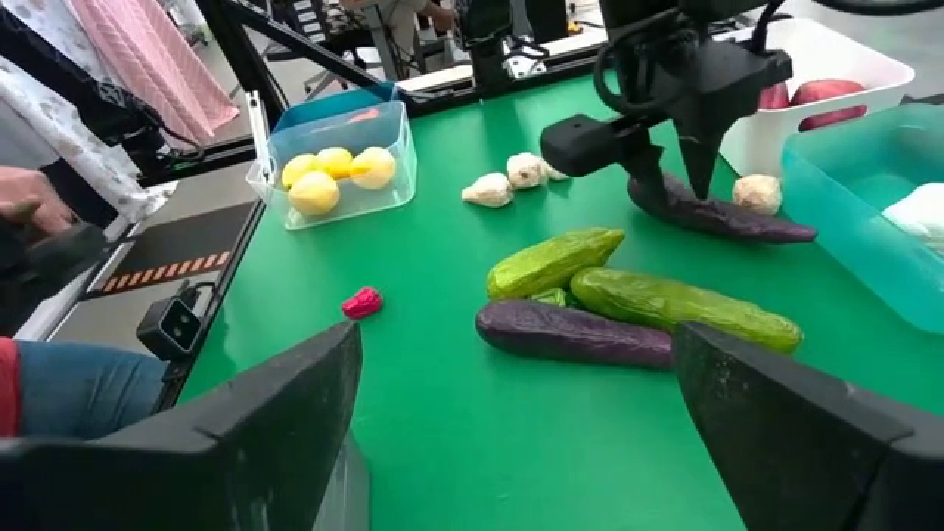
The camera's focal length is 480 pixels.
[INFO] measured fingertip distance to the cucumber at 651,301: 29 cm
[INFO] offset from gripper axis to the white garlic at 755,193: Right 25 cm and down 4 cm
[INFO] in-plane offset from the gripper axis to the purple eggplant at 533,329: Right 3 cm and down 12 cm
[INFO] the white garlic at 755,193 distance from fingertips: 43 cm
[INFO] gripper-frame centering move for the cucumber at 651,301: Right 12 cm and down 10 cm
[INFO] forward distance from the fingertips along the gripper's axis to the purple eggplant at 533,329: 24 cm
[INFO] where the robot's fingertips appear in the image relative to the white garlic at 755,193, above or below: Below
